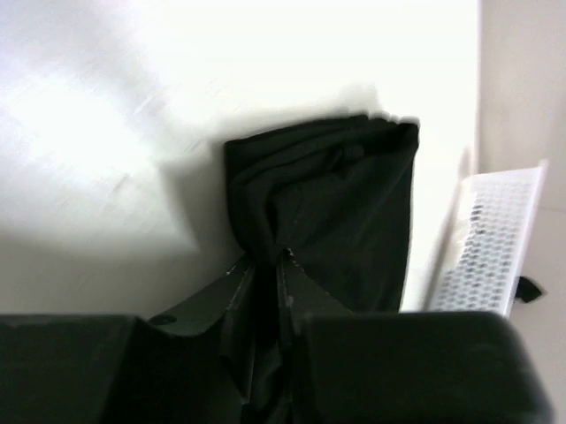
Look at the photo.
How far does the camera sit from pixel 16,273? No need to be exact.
0.08 metres
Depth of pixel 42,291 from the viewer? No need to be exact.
0.09 metres
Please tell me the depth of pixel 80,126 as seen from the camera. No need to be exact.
0.09 metres
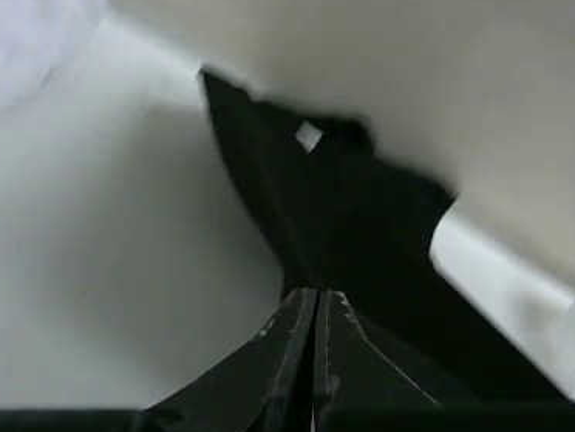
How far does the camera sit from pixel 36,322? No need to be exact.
0.40 metres
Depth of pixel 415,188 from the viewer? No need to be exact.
0.70 metres
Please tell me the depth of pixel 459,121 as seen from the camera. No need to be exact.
0.65 metres
